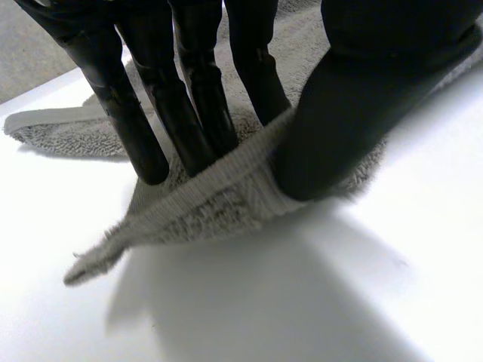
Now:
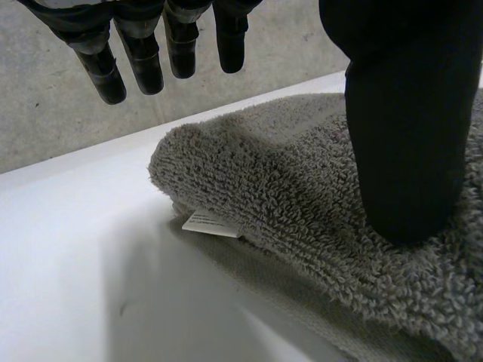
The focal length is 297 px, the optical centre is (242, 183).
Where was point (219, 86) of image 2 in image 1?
out of view
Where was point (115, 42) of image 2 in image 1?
out of view
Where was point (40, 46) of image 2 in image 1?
out of view
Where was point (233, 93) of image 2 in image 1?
out of view
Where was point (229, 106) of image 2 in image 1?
out of view
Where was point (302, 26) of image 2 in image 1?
out of view
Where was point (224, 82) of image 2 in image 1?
out of view
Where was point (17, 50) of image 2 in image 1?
out of view
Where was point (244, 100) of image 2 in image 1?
out of view
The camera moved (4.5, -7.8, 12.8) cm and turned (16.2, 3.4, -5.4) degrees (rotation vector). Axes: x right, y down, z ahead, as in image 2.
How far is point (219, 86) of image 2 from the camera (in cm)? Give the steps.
In image 1: out of view, so can't triangulate
Estimated depth ≈ 67.9 cm
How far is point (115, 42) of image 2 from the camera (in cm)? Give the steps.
In image 1: out of view, so can't triangulate
Estimated depth ≈ 56.0 cm
